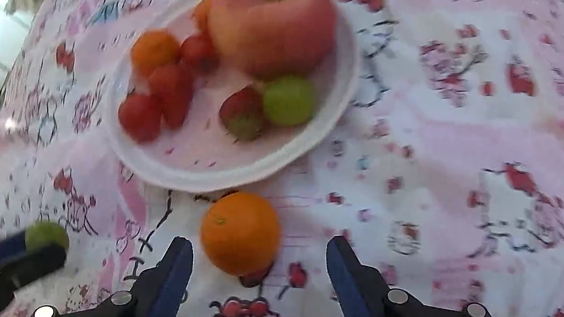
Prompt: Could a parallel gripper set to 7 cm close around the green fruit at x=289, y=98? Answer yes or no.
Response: yes

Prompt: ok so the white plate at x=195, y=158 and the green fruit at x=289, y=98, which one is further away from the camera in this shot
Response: white plate

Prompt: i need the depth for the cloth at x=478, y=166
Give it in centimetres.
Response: 12.3

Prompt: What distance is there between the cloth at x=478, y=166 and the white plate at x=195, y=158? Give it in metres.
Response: 0.178

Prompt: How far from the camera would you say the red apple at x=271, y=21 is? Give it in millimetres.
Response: 138

